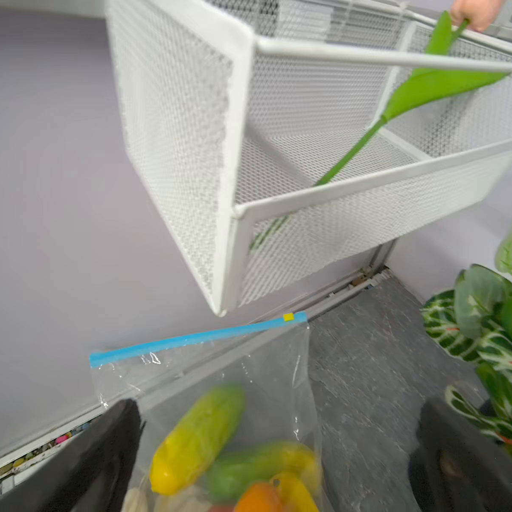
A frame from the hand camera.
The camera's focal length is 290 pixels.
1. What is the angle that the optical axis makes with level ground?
42°
